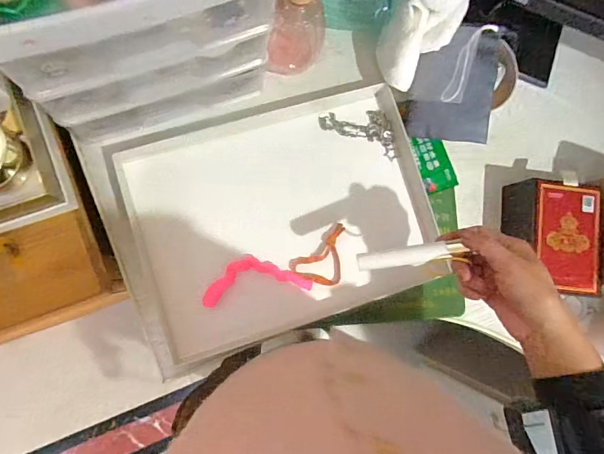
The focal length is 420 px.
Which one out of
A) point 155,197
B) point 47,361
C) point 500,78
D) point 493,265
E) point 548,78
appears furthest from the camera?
point 47,361

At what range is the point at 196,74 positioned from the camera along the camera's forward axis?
1.444 feet

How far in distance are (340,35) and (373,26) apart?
0.137 feet

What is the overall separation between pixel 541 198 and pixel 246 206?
1.168 ft

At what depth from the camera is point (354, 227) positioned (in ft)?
1.725

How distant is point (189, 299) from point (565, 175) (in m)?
0.486

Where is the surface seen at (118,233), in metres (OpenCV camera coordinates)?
(-0.218, 0.007, 0.486)

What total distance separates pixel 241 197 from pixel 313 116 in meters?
0.139

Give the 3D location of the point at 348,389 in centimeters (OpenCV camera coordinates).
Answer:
(3.4, 12.1, 31.2)

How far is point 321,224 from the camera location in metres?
0.520

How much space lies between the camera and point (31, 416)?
115.4cm

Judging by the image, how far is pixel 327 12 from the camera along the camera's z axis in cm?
51.1

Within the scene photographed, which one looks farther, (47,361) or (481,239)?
(47,361)

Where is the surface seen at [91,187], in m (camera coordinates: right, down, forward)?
(-0.250, -0.046, 0.482)

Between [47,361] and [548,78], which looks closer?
[548,78]

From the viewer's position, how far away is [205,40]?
1.229 feet

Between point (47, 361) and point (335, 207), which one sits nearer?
point (335, 207)

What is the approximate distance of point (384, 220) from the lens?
1.759 feet

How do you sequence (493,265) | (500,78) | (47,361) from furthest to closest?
1. (47,361)
2. (500,78)
3. (493,265)

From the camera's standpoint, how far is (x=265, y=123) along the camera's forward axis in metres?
0.517

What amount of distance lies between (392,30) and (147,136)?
0.321m

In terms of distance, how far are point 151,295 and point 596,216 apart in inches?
21.34

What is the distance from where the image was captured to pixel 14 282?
16.03 inches
